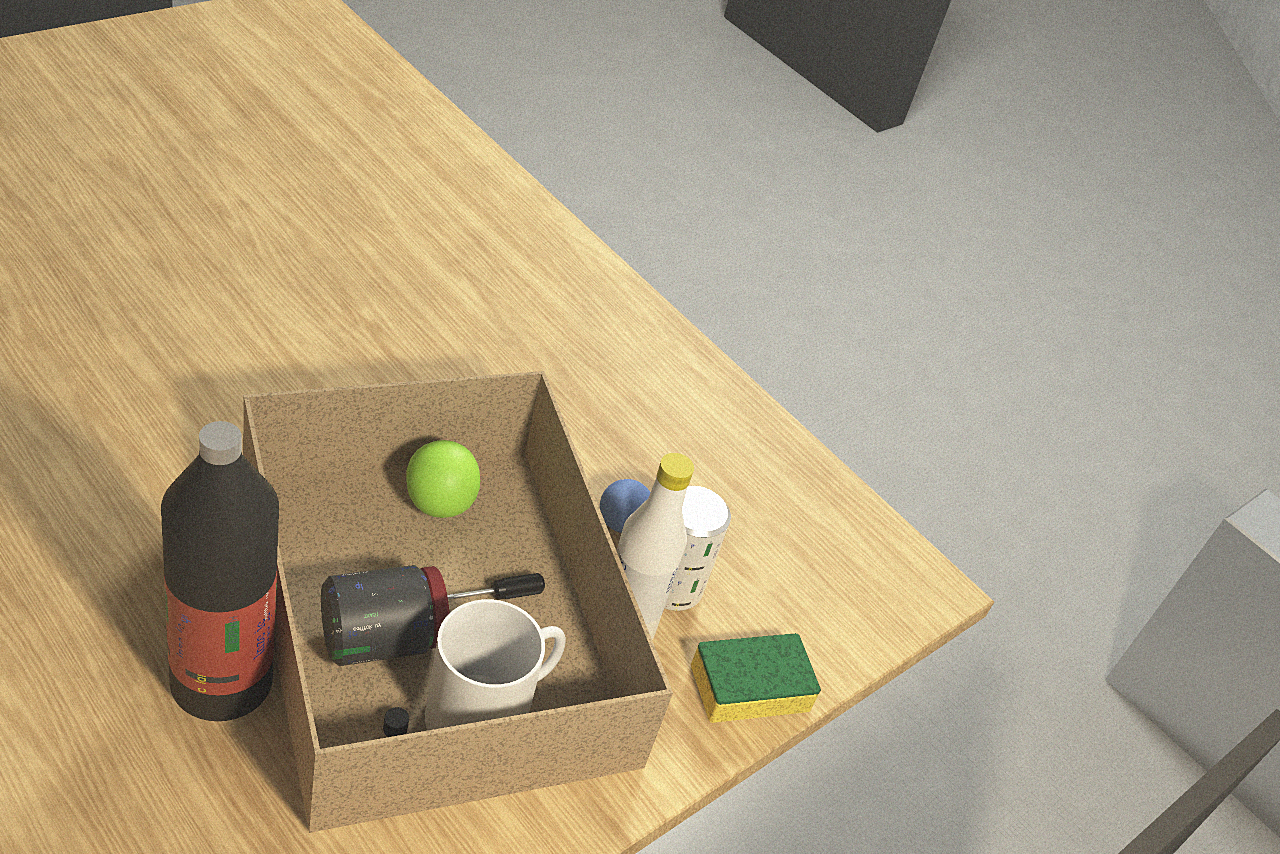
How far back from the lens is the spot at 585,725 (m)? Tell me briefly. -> 1.18 m, roughly.
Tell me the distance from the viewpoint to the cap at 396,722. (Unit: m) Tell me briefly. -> 1.23 m from the camera.
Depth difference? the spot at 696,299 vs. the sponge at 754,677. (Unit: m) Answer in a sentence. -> The spot at 696,299 is 1.73 m farther back.
